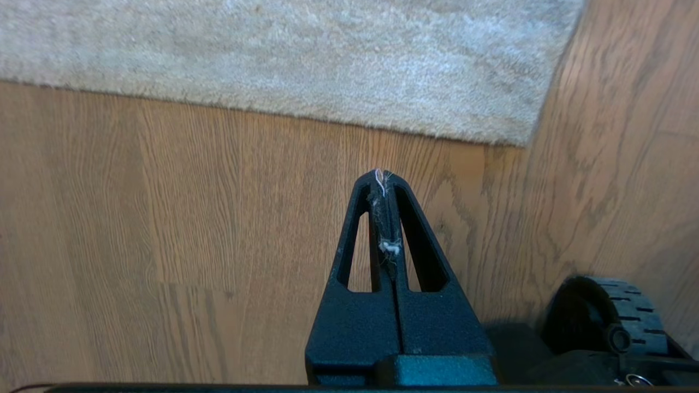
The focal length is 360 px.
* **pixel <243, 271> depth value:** 538 mm
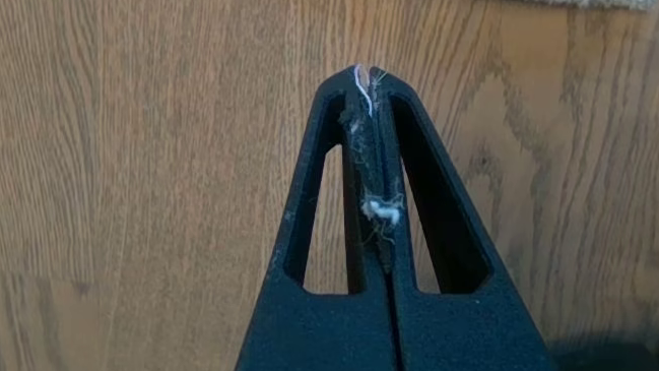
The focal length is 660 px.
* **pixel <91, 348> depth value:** 588 mm
